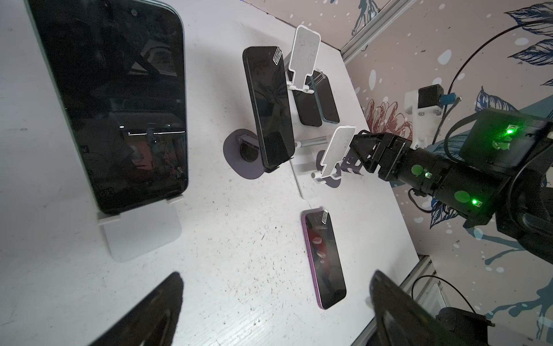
**Question:** To make the dark phone at (263, 64)'s bounding box enclose the glossy black phone at (114, 43) as well, do you extend it on the left or right side? Answer in JSON.
**Answer:** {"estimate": "left"}

**Question:** When the wrist drifts right in the image from above the glossy black phone at (114, 43), is it going toward or away from the dark phone at (263, 64)? Answer in JSON.
**Answer:** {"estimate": "toward"}

**Question:** Would the camera flash's light be stronger by the time it reached the glossy black phone at (114, 43) than at the dark phone at (263, 64)? Answer in JSON.
**Answer:** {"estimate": "yes"}

